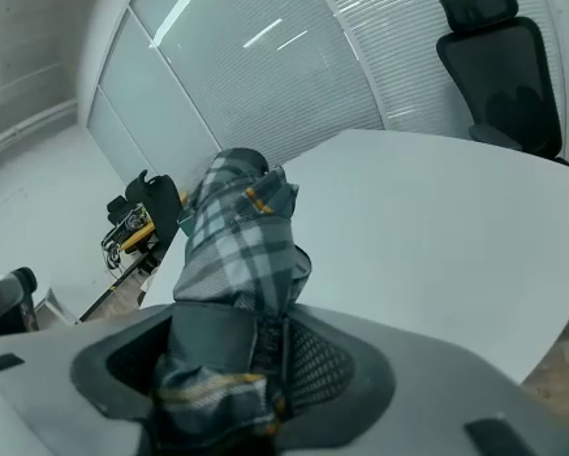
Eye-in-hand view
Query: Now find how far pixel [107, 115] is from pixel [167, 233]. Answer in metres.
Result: About 1.810m.
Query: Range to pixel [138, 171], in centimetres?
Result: Close to 189.9cm.
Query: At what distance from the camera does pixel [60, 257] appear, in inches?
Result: It's roughly 62.1in from the lens.
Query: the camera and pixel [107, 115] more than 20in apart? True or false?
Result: True.
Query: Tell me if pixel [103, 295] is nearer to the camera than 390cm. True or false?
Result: True.
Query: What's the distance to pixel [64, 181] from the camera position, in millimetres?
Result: About 1572mm from the camera.
